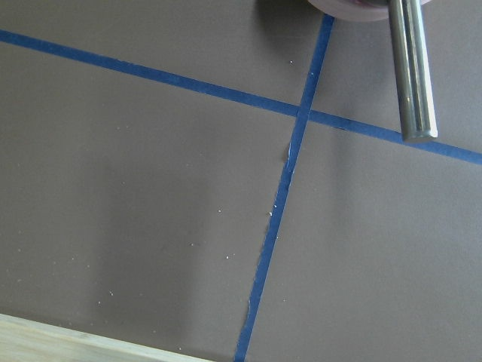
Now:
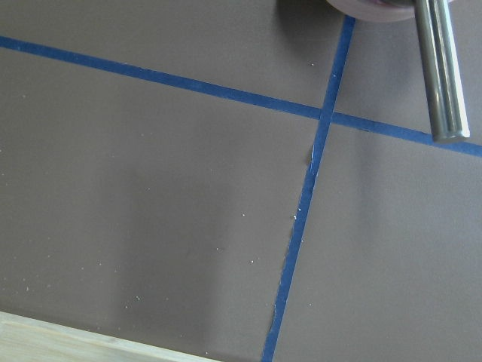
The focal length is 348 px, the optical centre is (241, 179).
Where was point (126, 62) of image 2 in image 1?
[103, 53]
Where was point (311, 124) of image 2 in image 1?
[288, 121]
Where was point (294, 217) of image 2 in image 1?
[270, 214]
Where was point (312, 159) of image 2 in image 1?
[289, 156]
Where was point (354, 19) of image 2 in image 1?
[333, 18]
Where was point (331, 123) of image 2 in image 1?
[308, 120]
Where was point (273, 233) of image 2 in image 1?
[248, 229]
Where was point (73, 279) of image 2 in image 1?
[44, 274]
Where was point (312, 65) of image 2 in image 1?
[290, 62]
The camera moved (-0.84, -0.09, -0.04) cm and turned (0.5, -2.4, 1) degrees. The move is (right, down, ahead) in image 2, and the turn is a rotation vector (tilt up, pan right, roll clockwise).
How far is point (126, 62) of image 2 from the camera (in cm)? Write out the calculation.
In image 1: (103, 53)
Lens distortion: small
With the camera's turn undone = (103, 53) rotated by (-0.5, 2.4, -1) degrees = (118, 61)
Disparity in x = 118 - 126 = -8 px, too small to triangulate
Depth by eye ≈ 31.8 cm
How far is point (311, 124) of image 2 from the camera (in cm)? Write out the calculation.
In image 1: (288, 121)
Lens distortion: small
With the camera's turn undone = (288, 121) rotated by (-0.5, 2.4, -1) degrees = (302, 123)
Disparity in x = 302 - 311 = -9 px, too small to triangulate
Depth by eye ≈ 31.4 cm
